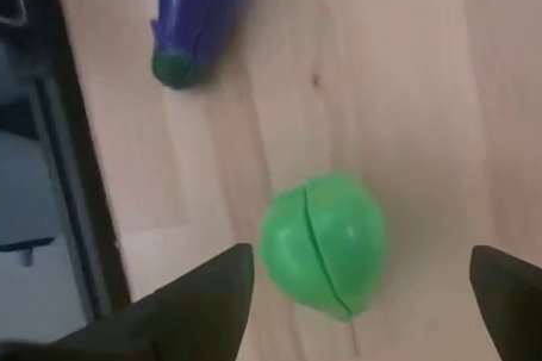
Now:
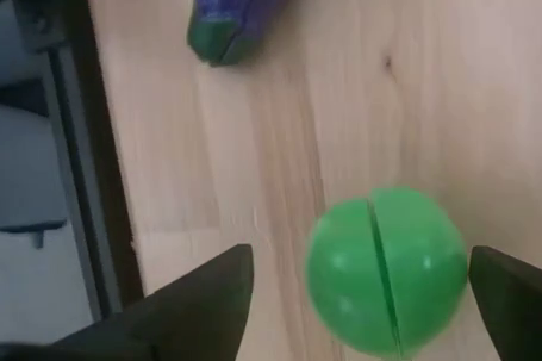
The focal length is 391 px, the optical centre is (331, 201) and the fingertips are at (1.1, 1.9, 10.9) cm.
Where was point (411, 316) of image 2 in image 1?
[342, 274]
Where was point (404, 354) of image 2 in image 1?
[347, 306]
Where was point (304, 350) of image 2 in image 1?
[263, 319]
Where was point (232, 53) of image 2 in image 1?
[189, 78]
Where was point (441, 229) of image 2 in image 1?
[363, 203]
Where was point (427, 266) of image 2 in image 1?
[350, 235]
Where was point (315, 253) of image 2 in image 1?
[266, 234]
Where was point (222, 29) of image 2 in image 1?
[178, 60]
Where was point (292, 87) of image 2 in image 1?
[240, 104]
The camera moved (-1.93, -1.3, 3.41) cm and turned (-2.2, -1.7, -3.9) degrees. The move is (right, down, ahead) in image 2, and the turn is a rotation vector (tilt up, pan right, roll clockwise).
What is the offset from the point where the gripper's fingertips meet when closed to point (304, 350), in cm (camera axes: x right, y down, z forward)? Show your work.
Match in image 1: (263, 319)
Lens distortion: small
Without the rotation = (263, 319) rotated by (2.2, 1.7, 3.9) degrees = (268, 298)
Shift in y = 298 − 350 = -52 px
Pixels from centre = 298 − 201 = 97 px
Depth = (focal length × move down − pixels from centre × move ahead) ÷ shift = (391 × (-1.3) − 97 × 3.41) ÷ (-52) = (-508.3 − 330.77) ÷ (-52) = -839.07 ÷ (-52) = 16.1 cm
Right of the camera = (x − centre x) × depth ÷ focal length = (304 − 331) × 16.1 ÷ 391 = -1.1 cm
Down from the camera = (y − centre y) × depth ÷ focal length = (350 − 201) × 16.1 ÷ 391 = 6.1 cm
Offset = (right, down, depth) − fingertips = (-1.1, 6.1, 16.1) − (1.1, 1.9, 10.9) = (-2.2, 4.2, 5.2) cm
Between the fingers? no
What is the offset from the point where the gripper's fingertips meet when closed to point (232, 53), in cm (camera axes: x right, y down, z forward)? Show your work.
Match in image 1: (189, 78)
Lens distortion: small
Without the rotation = (189, 78) rotated by (2.2, 1.7, 3.9) degrees = (209, 54)
Shift in x = 209 − 232 = -23 px
Pixels from centre = 209 − 331 = -122 px
Depth = (focal length × move right − pixels from centre × move ahead) ÷ shift = (391 × (-1.93) − (-122) × 3.41) ÷ (-23) = (-754.63 − (-416.02)) ÷ (-23) = -338.61 ÷ (-23) = 14.7 cm
Right of the camera = (x − centre x) × depth ÷ focal length = (232 − 331) × 14.7 ÷ 391 = -3.7 cm
Down from the camera = (y − centre y) × depth ÷ focal length = (53 − 201) × 14.7 ÷ 391 = -5.6 cm
Offset = (right, down, depth) − fingertips = (-3.7, -5.6, 14.7) − (1.1, 1.9, 10.9) = (-4.8, -7.5, 3.8) cm
Between the fingers? no
